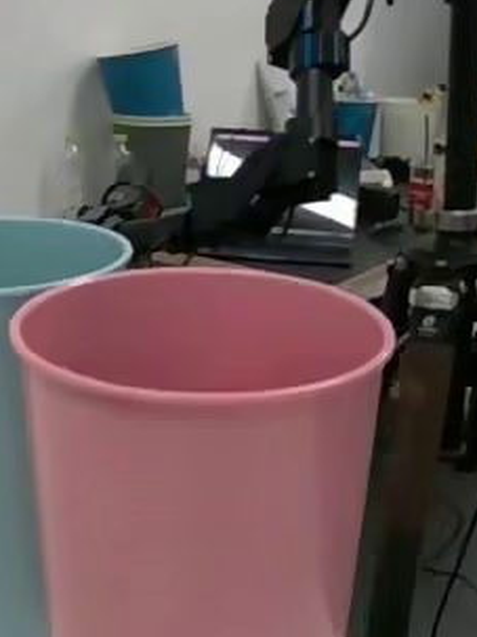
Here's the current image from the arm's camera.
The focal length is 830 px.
Can you estimate how far the spot at (19, 459) is from the spot at (106, 532)? (Unit: cm)
About 13.3 cm
Can you estimate how far the spot at (26, 1) is from the spot at (143, 446)? (Unit: cm)
About 176.6 cm
Can you estimate how far the spot at (280, 101) is from the spot at (469, 492)? (Unit: cm)
About 130.6 cm
Is the distance from the camera to the spot at (106, 532) smaller than the distance from the camera to the spot at (26, 1)?
Yes
Give me the depth of the spot at (280, 101). (Unit: cm)
About 263.3 cm
How much more distant from the viewpoint is the spot at (469, 492) than the spot at (19, 459)? (Unit: cm)
About 187.2 cm
Determine whether the spot at (32, 303) or the spot at (143, 446) is closer to the camera.
The spot at (143, 446)
